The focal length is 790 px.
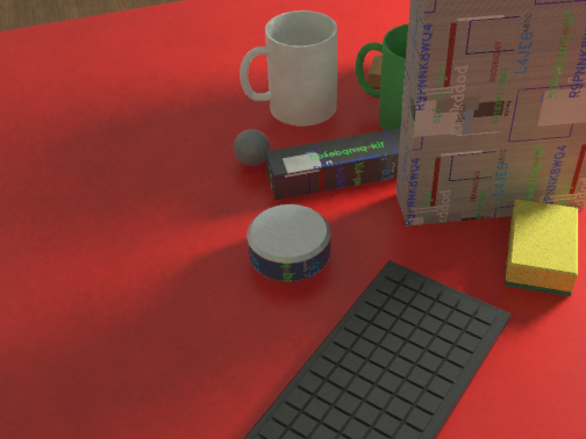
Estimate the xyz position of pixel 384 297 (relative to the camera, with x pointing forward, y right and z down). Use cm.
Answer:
(75.6, 8.7, 7.5)

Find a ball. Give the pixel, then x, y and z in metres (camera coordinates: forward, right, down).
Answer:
[251,148], at (0.904, -0.047, -0.081)

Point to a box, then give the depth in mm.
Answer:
(512, 80), 736 mm

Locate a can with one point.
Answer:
(288, 243)

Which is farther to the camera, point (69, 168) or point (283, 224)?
point (69, 168)

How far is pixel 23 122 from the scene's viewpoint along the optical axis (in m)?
1.01

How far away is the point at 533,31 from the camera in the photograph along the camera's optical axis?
70.2cm

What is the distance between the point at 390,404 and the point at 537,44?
13.58 inches

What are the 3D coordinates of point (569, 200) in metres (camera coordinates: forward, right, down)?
(0.849, 0.295, -0.021)

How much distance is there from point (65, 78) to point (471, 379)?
0.69 m

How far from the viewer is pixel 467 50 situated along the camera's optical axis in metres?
0.71

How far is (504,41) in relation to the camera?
706 millimetres

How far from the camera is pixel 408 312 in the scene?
0.74 meters

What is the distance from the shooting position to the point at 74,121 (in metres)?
1.01

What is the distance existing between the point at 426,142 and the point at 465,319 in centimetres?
17.6

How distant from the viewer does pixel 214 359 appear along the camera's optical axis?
73.1cm

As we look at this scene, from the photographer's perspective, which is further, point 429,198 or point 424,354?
point 429,198

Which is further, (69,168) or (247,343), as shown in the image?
(69,168)

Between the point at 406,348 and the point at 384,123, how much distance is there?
34.9 centimetres

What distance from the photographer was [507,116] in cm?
76.4
